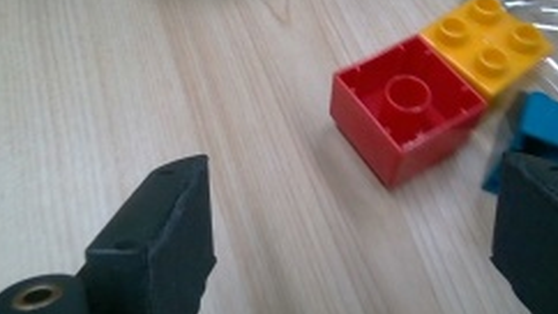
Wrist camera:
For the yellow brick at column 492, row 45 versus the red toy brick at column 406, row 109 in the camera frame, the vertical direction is up.
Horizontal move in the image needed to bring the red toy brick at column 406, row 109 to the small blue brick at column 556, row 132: right.
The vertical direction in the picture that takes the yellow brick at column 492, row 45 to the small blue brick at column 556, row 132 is down.
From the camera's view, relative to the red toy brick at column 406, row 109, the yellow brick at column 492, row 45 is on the right.
